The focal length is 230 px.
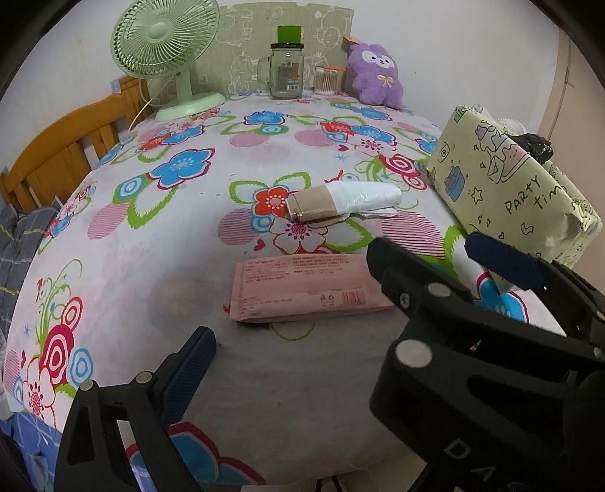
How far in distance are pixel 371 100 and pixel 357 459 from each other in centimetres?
61.7

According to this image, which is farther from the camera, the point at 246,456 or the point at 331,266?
the point at 331,266

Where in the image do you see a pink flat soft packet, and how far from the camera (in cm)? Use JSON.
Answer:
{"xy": [306, 291], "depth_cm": 12.6}

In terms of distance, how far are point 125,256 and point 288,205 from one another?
139 mm

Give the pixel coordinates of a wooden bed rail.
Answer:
(64,147)

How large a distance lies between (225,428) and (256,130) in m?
0.343

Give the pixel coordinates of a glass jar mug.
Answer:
(286,71)

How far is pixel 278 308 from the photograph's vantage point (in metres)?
0.121

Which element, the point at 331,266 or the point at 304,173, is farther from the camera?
the point at 304,173

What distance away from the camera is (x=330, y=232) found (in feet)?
0.553

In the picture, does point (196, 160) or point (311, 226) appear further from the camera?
point (196, 160)

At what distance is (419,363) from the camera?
0.040 metres

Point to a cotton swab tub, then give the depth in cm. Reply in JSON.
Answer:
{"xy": [327, 80], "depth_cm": 44.7}

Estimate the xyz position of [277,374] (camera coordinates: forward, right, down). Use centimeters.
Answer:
(10.8, -1.4, 5.5)

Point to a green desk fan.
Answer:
(166,49)

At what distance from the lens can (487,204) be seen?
0.468ft

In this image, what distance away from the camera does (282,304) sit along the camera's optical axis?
0.122m

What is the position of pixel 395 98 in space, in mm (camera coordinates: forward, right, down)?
(437, 224, -413)

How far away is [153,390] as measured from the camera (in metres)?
0.062

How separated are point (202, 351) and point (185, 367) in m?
0.017

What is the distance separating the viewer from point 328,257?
143 mm

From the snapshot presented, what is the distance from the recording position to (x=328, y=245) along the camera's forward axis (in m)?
0.161

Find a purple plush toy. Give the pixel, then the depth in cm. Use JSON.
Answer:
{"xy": [376, 75], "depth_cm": 40.4}
